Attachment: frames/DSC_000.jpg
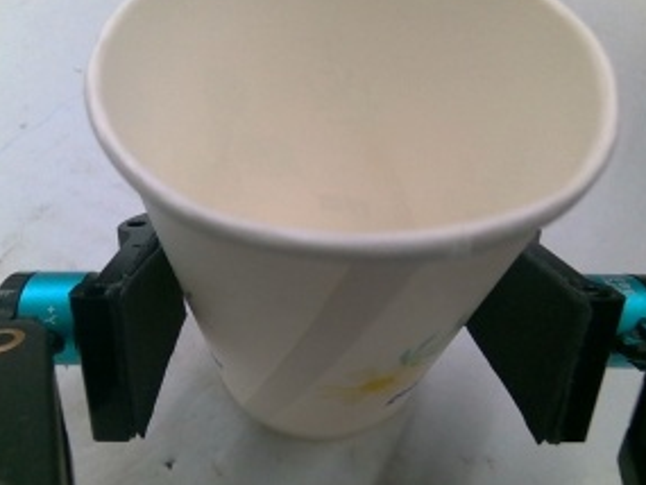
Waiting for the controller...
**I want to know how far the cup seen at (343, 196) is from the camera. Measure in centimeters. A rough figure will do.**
10

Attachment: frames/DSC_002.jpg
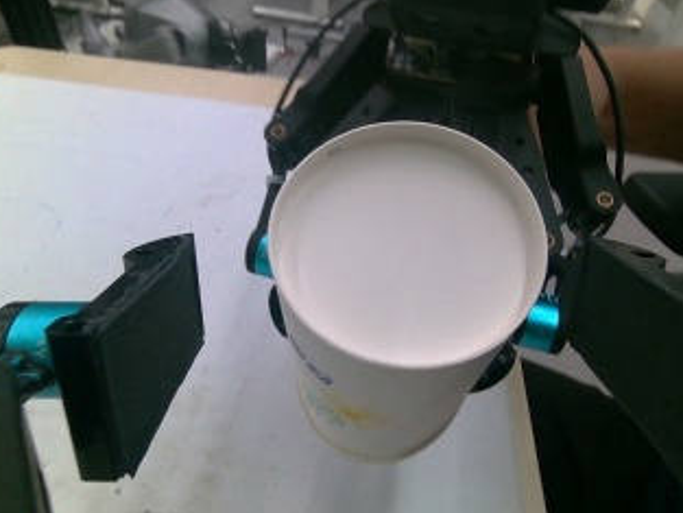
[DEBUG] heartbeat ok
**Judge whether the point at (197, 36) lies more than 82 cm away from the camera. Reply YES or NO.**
YES

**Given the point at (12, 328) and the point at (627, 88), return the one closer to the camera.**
point at (12, 328)

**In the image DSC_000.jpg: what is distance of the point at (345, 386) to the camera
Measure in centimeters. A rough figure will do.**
8

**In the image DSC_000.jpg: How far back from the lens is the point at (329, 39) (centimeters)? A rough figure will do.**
9

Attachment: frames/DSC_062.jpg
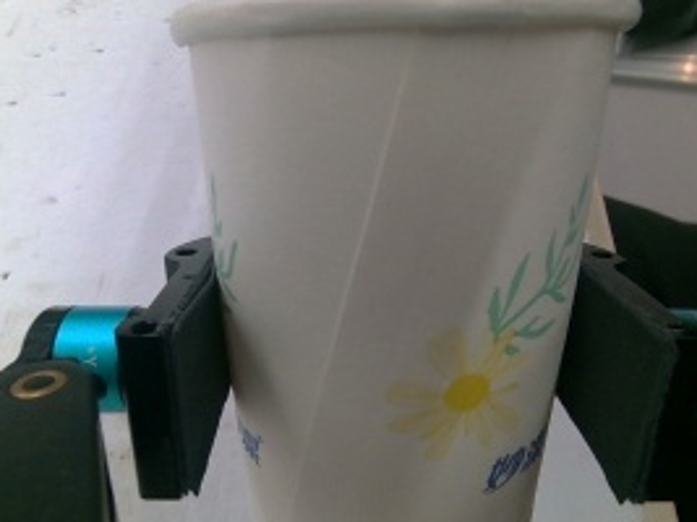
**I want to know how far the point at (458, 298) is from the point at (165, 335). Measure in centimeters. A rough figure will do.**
4

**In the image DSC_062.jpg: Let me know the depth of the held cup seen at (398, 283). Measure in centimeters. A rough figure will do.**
7

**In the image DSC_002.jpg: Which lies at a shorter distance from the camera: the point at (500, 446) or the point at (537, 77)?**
point at (537, 77)

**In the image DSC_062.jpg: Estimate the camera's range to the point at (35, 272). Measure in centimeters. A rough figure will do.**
19

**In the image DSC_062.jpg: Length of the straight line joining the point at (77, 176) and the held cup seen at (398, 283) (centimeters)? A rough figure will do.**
18

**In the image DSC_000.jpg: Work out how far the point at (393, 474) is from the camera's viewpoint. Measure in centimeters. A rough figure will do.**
11

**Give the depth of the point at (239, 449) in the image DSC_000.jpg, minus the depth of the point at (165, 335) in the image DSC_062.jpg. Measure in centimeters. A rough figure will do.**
4

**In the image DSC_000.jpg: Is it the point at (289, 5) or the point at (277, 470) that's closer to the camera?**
point at (289, 5)

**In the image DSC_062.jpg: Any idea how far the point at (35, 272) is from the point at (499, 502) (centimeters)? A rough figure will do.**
17

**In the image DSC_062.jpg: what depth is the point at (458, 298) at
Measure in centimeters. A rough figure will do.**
7

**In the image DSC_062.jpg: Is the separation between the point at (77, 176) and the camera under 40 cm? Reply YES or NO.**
YES

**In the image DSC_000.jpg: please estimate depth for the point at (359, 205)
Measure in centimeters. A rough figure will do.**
10

